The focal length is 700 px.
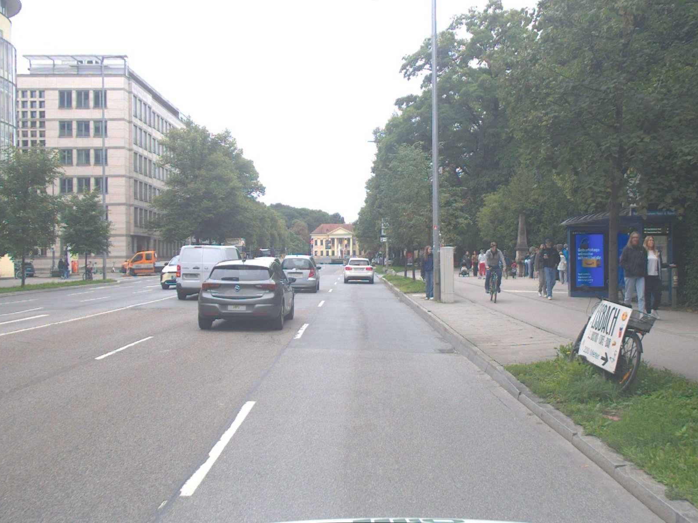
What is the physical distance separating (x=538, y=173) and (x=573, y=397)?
245cm

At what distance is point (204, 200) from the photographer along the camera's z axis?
254 ft

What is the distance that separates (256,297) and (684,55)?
29.1 ft

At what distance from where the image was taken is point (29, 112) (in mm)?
79419

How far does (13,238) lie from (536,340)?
30436mm

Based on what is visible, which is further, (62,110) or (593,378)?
(62,110)

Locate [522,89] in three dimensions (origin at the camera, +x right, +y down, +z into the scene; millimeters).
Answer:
(2028, -1919, 8161)

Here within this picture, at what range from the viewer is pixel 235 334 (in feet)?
44.7

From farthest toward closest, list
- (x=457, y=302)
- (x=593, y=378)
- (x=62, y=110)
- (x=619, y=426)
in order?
(x=62, y=110) > (x=457, y=302) > (x=593, y=378) > (x=619, y=426)

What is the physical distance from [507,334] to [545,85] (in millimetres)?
5694

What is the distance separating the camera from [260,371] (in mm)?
9440

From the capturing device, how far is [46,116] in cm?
7943

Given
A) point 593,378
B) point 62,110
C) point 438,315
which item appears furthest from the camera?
point 62,110

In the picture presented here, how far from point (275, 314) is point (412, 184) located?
16.1m

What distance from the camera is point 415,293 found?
25.9 m

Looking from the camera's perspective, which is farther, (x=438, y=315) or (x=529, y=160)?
(x=438, y=315)

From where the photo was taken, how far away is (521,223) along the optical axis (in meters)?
48.1

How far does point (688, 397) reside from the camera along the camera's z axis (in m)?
6.81

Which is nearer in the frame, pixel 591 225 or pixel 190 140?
pixel 591 225

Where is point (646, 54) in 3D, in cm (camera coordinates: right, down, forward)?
(301, -201, 703)

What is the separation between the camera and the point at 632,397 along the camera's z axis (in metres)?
7.22

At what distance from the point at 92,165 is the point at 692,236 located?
72.4 metres

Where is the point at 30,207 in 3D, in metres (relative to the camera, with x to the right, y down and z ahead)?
(-16.11, -2.60, 36.22)
